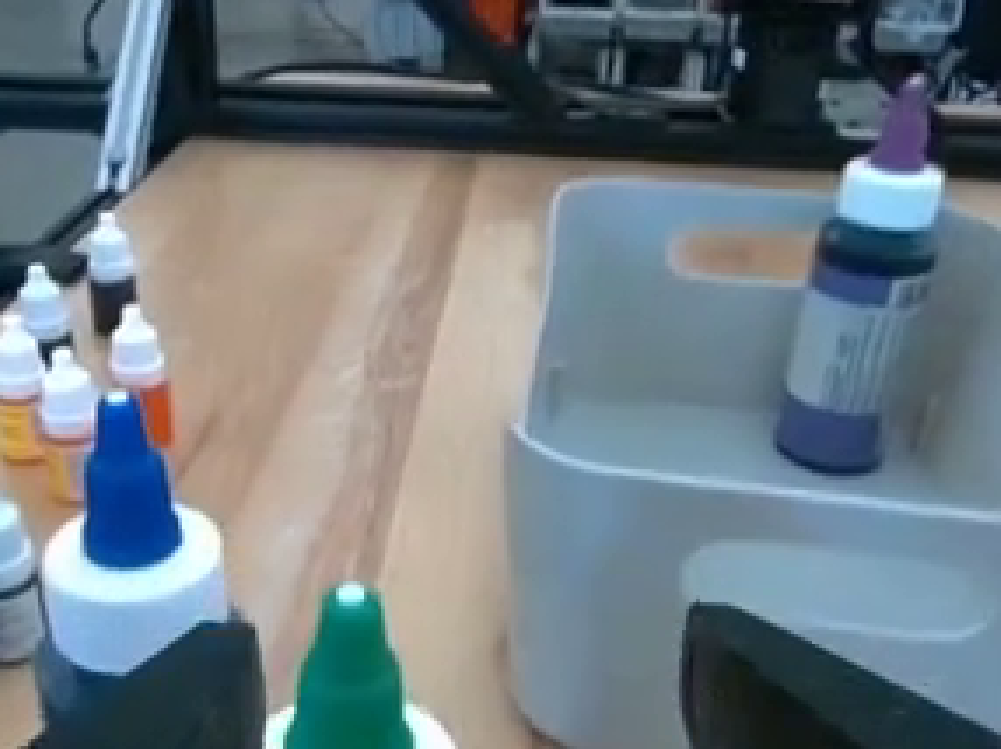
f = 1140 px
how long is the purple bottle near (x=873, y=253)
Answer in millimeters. 123
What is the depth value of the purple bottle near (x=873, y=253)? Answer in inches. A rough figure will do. 13
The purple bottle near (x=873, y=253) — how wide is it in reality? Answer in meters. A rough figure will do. 0.03
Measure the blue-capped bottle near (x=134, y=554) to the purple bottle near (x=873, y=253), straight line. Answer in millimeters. 259
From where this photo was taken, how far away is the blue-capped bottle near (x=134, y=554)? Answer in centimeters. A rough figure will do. 17
